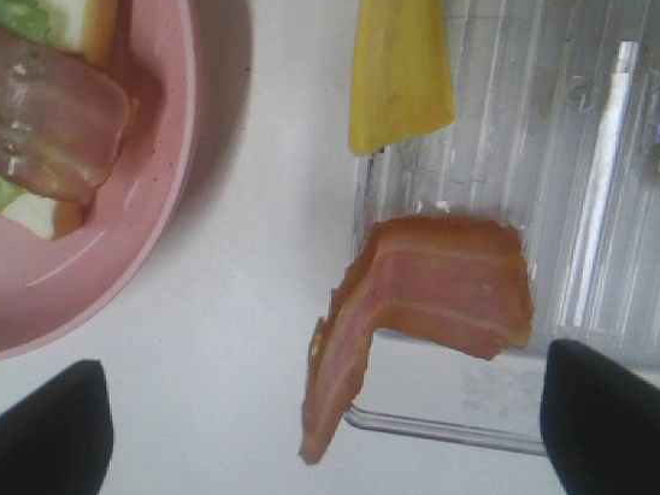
<question>Which object lies further away from the lens, the spot at (184, 292) or the spot at (412, 49)?
Options: the spot at (412, 49) | the spot at (184, 292)</question>
<answer>the spot at (184, 292)</answer>
<question>In this image, which is closer: the spot at (589, 483) or the bacon strip near (436, 290)?
Options: the bacon strip near (436, 290) | the spot at (589, 483)</question>
<answer>the spot at (589, 483)</answer>
<question>Measure the spot at (324, 19) to the bacon strip near (436, 290), straight line.
Options: 10.0 centimeters | 7.0 centimeters</question>
<answer>10.0 centimeters</answer>
<question>What is the distance between the camera and the spot at (324, 19)?
Options: 20.1 centimeters | 9.6 centimeters</question>
<answer>20.1 centimeters</answer>
<question>Depth of the spot at (408, 370) from the viewer?
Options: 23.0 centimeters | 39.7 centimeters</question>
<answer>23.0 centimeters</answer>
<question>What depth does the camera see the spot at (307, 322) at?
Options: 23.0 centimeters | 12.0 centimeters</question>
<answer>23.0 centimeters</answer>
<question>Please tell me the depth of the spot at (82, 22) as seen from the camera.
Options: 7.8 centimeters | 28.9 centimeters | 18.7 centimeters | 12.0 centimeters</question>
<answer>18.7 centimeters</answer>
<question>How long would a straight line from the spot at (82, 22) to the spot at (589, 483) be?
Options: 18.3 centimeters | 37.7 centimeters</question>
<answer>18.3 centimeters</answer>
